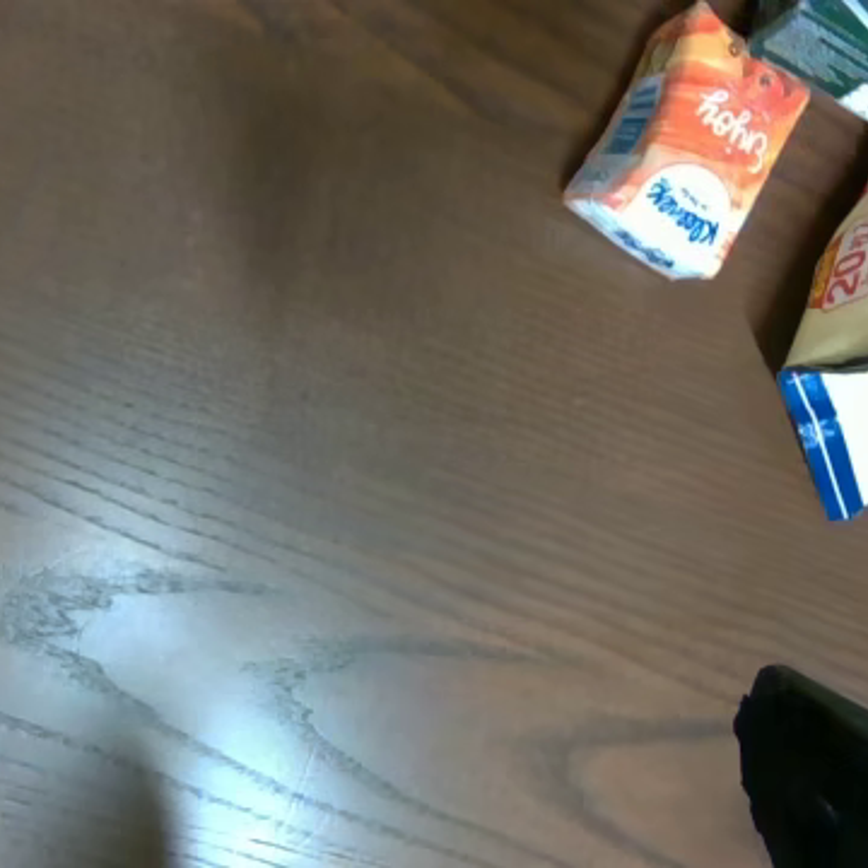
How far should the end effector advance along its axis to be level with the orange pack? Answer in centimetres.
About 18.6 centimetres
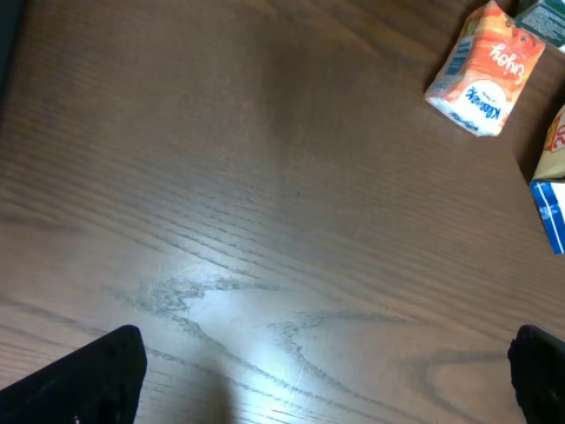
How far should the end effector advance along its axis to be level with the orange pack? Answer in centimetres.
About 18.7 centimetres
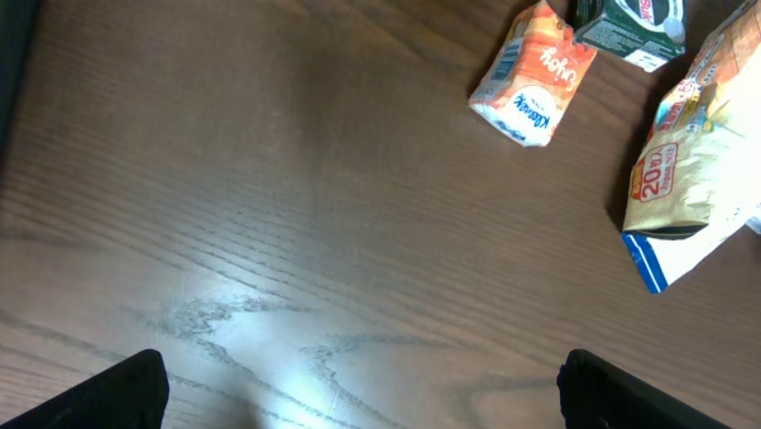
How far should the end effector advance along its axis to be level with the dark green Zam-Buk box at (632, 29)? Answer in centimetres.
About 19.5 centimetres
